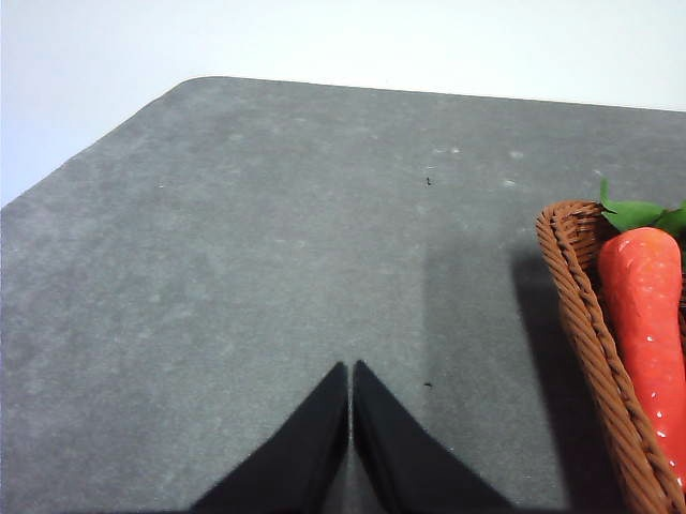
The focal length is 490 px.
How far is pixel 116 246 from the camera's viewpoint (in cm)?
36.5

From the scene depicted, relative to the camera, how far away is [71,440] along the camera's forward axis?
235 mm

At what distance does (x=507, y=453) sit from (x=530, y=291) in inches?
5.31

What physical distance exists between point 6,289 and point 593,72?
0.71m

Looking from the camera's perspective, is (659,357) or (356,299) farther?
(356,299)

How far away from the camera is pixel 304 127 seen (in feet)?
1.90

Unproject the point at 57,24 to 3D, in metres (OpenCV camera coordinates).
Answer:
(-0.447, -0.347, 0.727)

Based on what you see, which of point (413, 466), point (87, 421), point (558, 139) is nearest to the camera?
point (413, 466)

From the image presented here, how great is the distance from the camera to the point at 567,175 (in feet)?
1.64

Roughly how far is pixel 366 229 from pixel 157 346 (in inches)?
7.29

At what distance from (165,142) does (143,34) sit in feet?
0.98

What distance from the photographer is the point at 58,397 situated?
0.833 ft

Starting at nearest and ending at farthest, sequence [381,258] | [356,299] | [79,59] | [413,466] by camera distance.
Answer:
[413,466]
[356,299]
[381,258]
[79,59]

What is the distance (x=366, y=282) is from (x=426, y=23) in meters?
0.46

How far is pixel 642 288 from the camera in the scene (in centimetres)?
25.4

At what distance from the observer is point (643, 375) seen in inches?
9.10

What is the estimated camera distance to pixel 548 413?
0.850 ft

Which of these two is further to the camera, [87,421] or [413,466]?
[87,421]

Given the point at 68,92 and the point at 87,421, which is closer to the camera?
the point at 87,421

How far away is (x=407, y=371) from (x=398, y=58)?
536 mm

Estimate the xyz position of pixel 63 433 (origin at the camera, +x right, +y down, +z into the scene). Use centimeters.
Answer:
(-14.2, 8.6, 23.7)

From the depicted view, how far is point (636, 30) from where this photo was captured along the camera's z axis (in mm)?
632

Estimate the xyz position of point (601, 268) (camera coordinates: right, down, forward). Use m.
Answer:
(0.142, 0.007, 0.283)
